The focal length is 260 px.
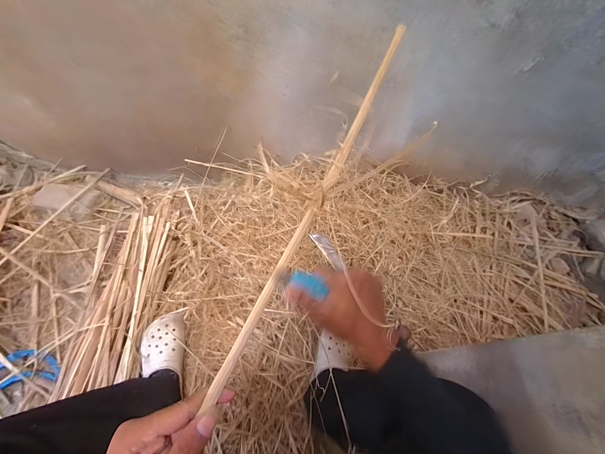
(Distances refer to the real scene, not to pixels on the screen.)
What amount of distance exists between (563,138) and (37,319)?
158.9 cm

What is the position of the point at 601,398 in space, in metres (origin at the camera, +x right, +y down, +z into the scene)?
(0.270, 0.155, 0.239)

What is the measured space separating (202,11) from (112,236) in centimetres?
71.1

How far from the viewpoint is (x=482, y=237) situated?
86.6 centimetres

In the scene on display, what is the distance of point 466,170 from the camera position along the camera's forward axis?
84.5cm

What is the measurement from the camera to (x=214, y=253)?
2.767ft

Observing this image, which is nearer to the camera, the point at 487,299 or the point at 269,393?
the point at 269,393

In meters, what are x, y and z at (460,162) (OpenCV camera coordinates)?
(0.492, -0.201, 0.823)

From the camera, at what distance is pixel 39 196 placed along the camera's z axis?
0.940 metres

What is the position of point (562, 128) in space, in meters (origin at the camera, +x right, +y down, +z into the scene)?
(0.688, -0.260, 0.699)

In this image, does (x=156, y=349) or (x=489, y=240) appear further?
(x=489, y=240)

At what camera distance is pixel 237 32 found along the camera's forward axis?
0.571 meters

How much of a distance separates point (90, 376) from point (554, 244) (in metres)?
1.387

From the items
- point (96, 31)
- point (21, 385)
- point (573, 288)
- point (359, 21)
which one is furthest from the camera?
point (573, 288)

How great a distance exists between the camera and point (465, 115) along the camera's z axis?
0.695m

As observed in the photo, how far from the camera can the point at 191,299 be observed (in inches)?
30.08

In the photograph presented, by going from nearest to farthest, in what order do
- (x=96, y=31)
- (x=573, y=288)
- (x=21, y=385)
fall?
1. (x=96, y=31)
2. (x=21, y=385)
3. (x=573, y=288)

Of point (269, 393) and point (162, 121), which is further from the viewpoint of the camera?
point (162, 121)

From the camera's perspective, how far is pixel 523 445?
0.309 metres

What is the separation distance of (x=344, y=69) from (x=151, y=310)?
0.813 meters

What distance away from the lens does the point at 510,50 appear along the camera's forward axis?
0.552 meters

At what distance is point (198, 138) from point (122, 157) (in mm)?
345

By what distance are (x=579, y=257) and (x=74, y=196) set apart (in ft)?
5.513
